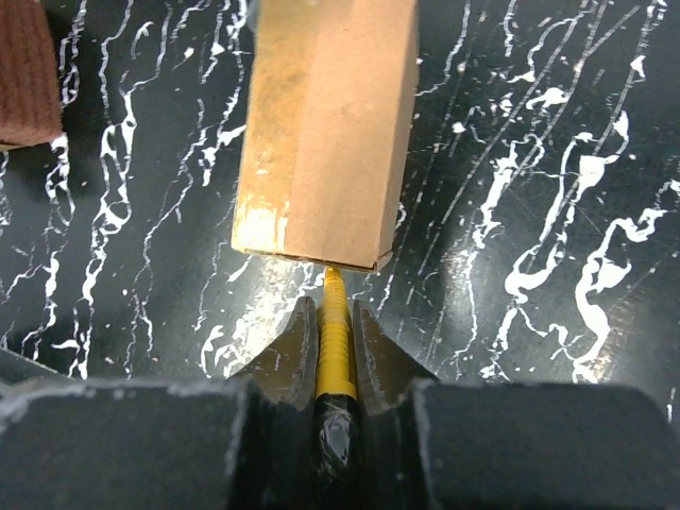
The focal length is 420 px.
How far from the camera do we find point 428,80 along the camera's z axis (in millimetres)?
254

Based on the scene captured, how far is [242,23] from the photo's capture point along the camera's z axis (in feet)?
0.901

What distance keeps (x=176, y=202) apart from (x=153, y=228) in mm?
27

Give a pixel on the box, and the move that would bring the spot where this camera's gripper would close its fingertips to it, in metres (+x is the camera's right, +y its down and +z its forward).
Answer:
[323, 128], offset (-0.006, -0.071, 0.014)

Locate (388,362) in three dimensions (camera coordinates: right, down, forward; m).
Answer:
(0.010, 0.022, 0.090)

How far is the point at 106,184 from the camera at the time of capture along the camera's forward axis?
301mm

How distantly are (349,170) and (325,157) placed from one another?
0.42 inches

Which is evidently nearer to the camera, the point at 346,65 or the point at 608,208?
the point at 346,65

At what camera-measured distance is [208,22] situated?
0.279 meters

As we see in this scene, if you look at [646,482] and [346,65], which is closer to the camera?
[646,482]

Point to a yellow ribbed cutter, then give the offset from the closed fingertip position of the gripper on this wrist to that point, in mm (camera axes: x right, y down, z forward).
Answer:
[333, 325], offset (-2, 0, -25)

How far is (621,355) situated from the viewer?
0.244m

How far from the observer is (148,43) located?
0.945ft

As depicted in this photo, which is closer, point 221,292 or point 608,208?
point 608,208

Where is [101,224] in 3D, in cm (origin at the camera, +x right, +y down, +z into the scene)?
(-17.9, -2.6, 30.4)

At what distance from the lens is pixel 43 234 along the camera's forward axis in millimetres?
315

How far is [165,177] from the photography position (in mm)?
292

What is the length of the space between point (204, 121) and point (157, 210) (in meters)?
0.071

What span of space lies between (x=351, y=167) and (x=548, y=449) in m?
0.141
